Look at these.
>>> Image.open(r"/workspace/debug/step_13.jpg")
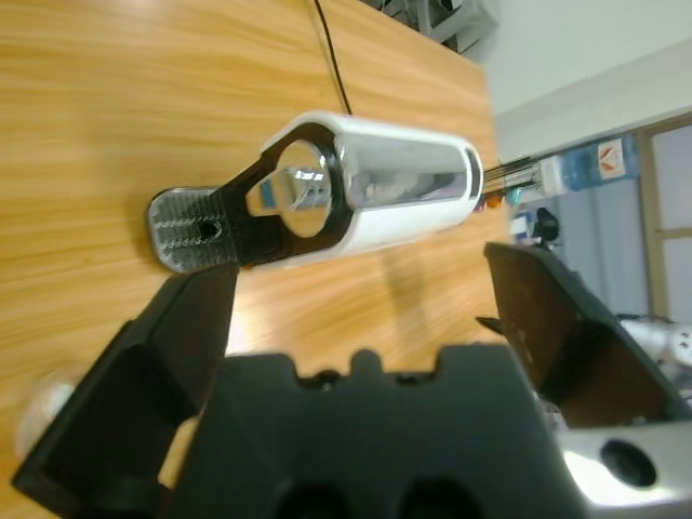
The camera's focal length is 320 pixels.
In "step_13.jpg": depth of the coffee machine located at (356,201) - 0.213 m
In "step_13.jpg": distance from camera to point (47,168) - 0.258 m
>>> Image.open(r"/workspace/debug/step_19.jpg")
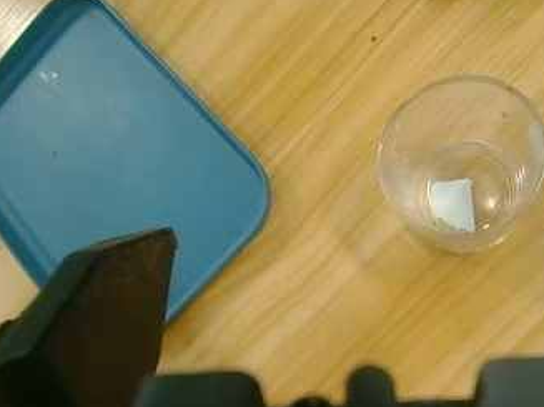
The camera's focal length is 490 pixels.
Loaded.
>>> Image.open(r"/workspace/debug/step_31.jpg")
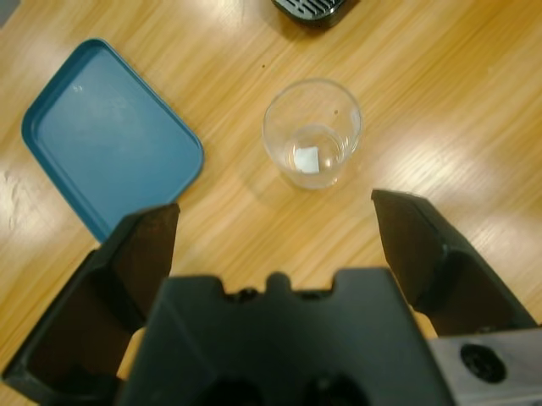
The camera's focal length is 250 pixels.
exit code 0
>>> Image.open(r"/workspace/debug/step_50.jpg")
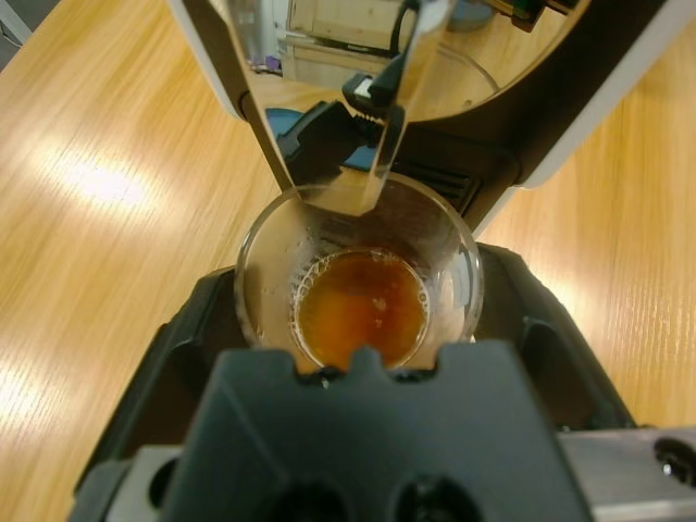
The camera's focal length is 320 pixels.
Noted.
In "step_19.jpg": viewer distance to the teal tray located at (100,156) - 0.386 m
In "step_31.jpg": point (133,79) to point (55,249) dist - 0.238 m
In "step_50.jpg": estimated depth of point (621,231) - 0.214 m
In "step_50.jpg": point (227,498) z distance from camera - 0.041 m
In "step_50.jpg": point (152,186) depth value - 0.228 m
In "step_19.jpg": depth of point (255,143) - 0.340 m
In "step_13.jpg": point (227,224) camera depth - 0.338 m
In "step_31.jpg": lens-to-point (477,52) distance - 0.238 m
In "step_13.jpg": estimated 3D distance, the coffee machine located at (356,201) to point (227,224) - 0.183 m
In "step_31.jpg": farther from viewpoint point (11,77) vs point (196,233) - point (11,77)
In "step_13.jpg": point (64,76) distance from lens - 0.267 m
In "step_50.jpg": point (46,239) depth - 0.217 m
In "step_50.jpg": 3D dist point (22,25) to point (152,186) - 1.398 m
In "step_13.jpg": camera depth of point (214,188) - 0.331 m
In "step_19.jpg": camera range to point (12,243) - 0.393 m
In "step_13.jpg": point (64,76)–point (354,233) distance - 0.291 m
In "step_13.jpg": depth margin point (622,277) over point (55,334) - 1.831 m
